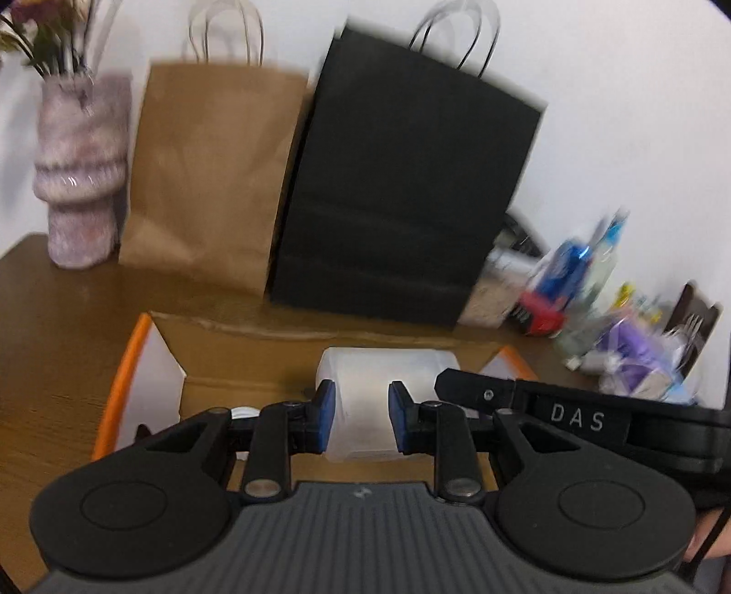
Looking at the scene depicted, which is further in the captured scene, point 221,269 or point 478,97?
point 221,269

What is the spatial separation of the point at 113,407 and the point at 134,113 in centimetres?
38.0

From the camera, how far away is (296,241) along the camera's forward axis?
360 mm

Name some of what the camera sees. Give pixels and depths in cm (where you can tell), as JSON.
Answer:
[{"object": "translucent container", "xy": [361, 389]}, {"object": "label", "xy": [578, 418]}, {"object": "brown paper bag", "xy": [215, 174], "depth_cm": 33.6}, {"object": "open orange-edged cardboard box", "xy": [130, 366], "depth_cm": 17.0}, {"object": "black paper bag", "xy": [402, 183], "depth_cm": 34.6}]

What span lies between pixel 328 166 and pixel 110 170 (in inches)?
10.19

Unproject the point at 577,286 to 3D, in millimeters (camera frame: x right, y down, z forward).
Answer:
(399, -35, 548)

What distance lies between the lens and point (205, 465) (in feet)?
0.219

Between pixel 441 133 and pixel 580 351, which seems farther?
pixel 580 351

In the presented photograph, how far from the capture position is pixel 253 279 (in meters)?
0.391

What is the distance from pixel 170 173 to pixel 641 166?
82.9 centimetres

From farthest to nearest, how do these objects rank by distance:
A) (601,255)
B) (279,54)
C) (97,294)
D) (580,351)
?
1. (601,255)
2. (580,351)
3. (279,54)
4. (97,294)

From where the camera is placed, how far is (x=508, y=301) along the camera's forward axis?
19.08 inches

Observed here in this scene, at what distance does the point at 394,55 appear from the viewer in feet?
0.887

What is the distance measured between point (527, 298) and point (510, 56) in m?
0.410

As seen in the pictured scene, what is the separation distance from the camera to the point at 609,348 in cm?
45.0

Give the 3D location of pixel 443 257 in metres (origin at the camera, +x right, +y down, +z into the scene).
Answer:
(0.096, -0.057, 0.404)

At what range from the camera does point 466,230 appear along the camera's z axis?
1.272 feet

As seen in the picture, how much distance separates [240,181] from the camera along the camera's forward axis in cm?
34.4
